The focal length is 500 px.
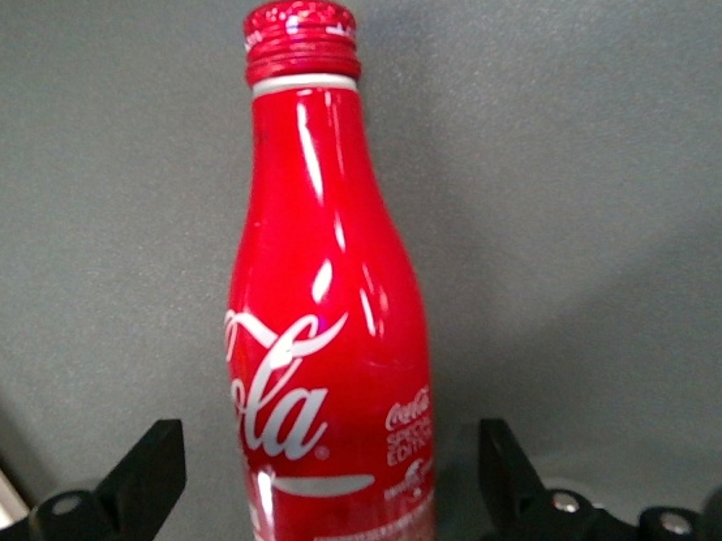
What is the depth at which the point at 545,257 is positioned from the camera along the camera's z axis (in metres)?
0.15

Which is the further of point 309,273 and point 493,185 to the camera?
point 493,185

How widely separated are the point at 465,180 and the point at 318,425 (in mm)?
81

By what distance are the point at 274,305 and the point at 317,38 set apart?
6.1 cm

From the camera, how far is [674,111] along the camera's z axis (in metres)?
0.14

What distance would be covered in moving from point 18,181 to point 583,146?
0.18m

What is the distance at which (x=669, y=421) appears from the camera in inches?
5.76

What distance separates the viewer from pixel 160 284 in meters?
0.17

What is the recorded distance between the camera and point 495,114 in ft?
0.47

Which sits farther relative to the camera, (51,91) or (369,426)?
(51,91)

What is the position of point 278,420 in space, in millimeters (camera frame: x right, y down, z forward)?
(-18, 32, 109)

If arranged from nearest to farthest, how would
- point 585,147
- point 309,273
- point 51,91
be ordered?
point 309,273 < point 585,147 < point 51,91

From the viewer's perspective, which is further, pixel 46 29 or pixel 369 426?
pixel 46 29

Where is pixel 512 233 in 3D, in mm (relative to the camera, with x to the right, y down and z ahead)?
(44, -11, 146)

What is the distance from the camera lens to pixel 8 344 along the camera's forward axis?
6.97 inches

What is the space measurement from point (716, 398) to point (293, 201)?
0.431 feet

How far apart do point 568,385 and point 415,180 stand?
76mm

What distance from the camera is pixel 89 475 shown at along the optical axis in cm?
17.9

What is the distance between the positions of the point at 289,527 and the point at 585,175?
119 millimetres

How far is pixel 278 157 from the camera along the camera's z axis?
0.11 m

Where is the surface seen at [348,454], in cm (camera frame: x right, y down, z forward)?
(-0.3, 4.0, 10.9)

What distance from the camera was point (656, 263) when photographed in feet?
0.46

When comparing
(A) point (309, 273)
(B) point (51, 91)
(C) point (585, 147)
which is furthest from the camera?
(B) point (51, 91)
